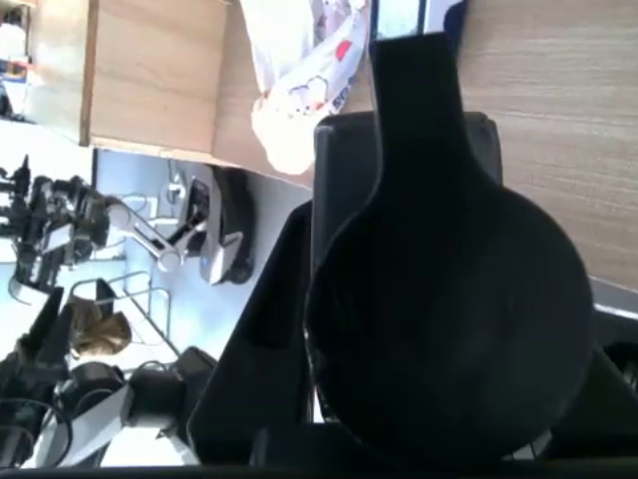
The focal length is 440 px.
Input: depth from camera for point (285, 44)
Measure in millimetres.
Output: Roughly 704 mm from the viewpoint.
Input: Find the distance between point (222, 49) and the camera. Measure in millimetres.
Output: 949 mm from the camera.
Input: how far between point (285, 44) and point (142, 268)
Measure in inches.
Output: They're about 124.2 in apart.
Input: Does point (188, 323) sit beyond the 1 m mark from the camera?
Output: yep
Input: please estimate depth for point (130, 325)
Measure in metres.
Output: Roughly 3.408 m from the viewpoint.
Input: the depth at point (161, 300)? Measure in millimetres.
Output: Somewhere near 3307 mm.
